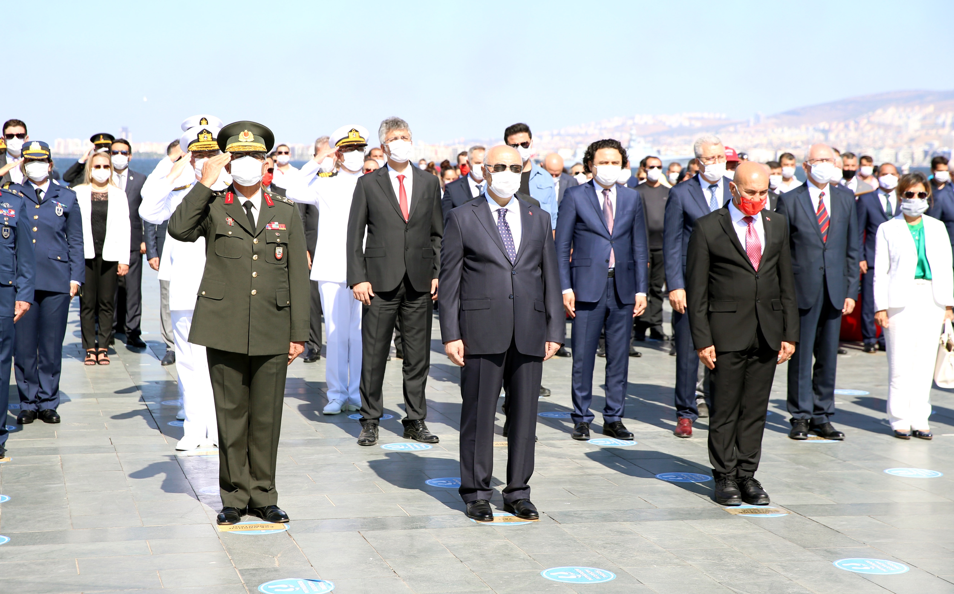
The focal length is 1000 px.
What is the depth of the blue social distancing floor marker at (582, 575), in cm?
451.6
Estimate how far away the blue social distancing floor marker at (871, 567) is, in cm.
473.4
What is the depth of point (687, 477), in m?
6.48
